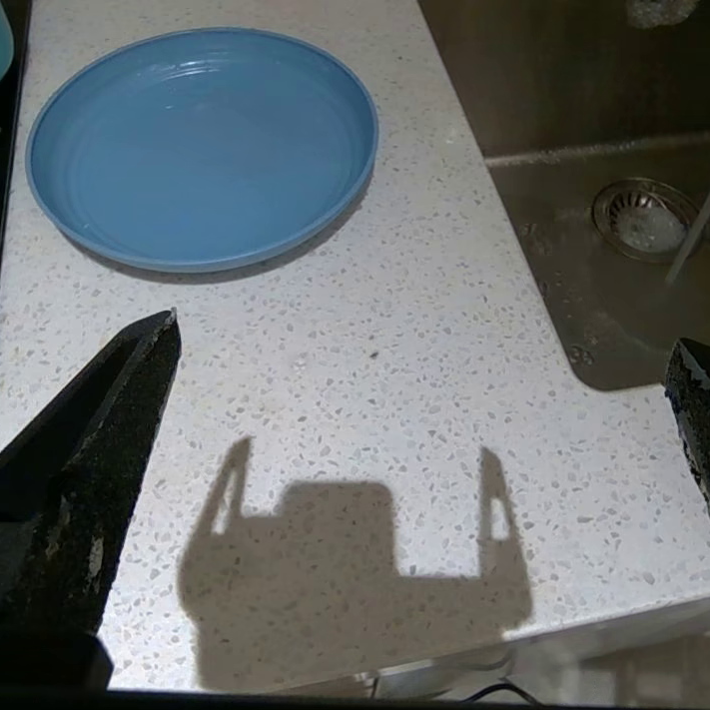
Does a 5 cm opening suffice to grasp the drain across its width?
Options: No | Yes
No
